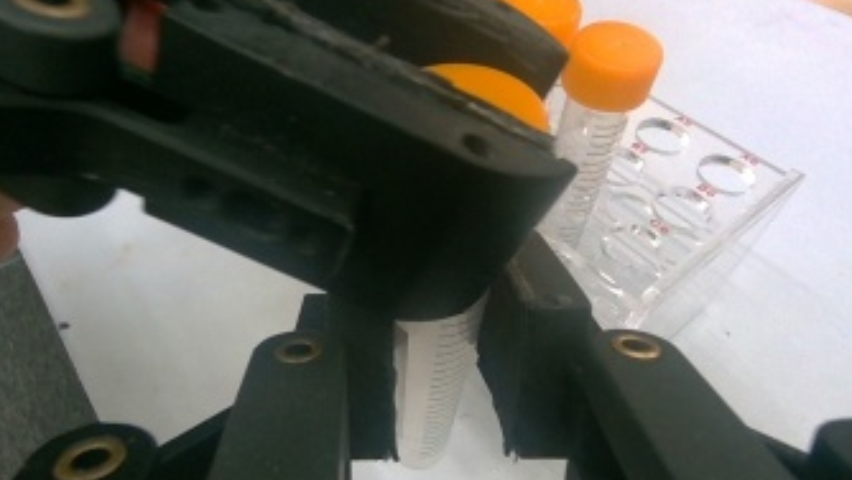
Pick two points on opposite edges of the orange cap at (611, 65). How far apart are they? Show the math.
Actual span ≈ 2.1 cm
Edges: (598, 107), (625, 25)
Span in the image = √((625 - 598)² + (107 - 25)²) = 86 px
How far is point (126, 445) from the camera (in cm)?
6.0
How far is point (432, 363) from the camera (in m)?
0.094
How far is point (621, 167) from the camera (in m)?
0.177
